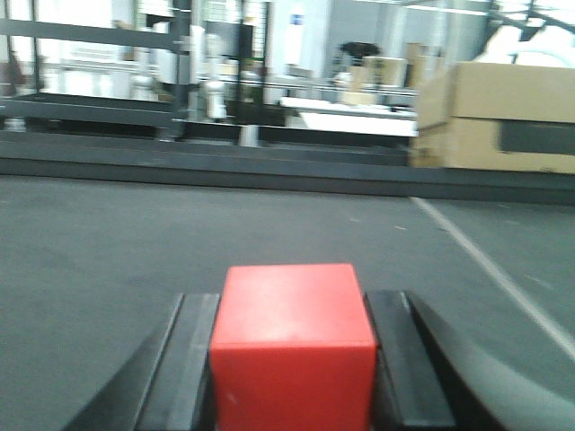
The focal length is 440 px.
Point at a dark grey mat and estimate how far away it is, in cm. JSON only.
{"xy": [136, 252], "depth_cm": 74.2}
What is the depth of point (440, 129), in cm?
112.8
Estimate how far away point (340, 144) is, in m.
2.02
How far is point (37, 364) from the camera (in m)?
0.49
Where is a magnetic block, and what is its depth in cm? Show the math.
Pixel: (292, 345)
Edges: (210, 347), (375, 347)
Apparent span = 375 - 210 = 165 px
Real span: about 3.3 cm
Distance = focal length * real span / apparent span = 440 * 3.3 / 165 = 8.8 cm
